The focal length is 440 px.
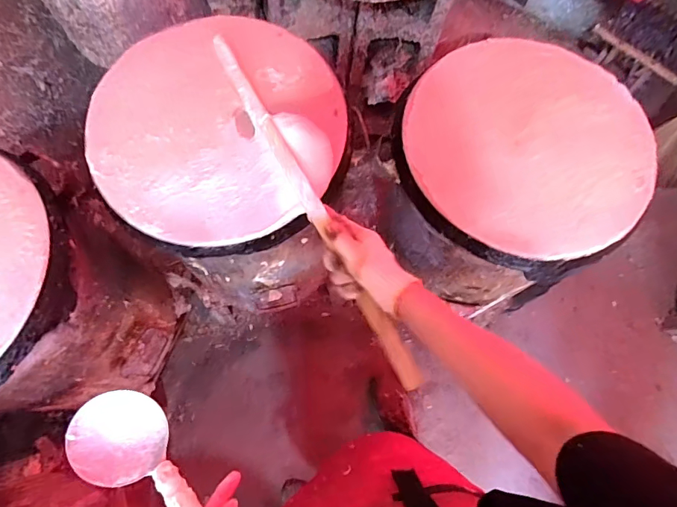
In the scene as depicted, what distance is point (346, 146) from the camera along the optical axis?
25.59 inches

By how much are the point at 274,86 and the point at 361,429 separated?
1060mm

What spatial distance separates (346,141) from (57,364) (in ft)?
1.809

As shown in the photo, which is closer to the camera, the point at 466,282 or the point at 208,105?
the point at 208,105

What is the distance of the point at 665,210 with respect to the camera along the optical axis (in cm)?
169.7

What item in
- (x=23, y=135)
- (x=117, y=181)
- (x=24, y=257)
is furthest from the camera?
(x=23, y=135)

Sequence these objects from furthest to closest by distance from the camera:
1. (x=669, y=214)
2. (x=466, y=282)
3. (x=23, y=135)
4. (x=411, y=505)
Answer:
(x=669, y=214)
(x=23, y=135)
(x=466, y=282)
(x=411, y=505)

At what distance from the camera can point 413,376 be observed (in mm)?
519

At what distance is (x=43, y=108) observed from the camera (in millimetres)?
1304

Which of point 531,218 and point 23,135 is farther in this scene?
point 23,135

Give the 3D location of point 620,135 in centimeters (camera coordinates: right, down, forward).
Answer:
(43.6, -18.3, 68.2)

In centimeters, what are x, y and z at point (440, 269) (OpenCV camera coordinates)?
(18.7, 3.0, 80.9)

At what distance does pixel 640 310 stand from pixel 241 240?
4.717ft

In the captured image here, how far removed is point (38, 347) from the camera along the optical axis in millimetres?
585

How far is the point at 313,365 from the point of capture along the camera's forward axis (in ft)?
4.633

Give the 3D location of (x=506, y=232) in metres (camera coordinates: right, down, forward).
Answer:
(0.235, -0.029, 0.614)

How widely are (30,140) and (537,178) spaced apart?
56.17 inches

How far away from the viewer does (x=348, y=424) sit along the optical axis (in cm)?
135.8

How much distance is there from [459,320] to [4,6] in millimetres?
1311

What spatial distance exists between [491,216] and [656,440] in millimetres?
1253

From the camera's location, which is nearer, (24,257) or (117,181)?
(24,257)

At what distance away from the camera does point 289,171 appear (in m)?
0.604

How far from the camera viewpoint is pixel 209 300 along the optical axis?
1.105 metres
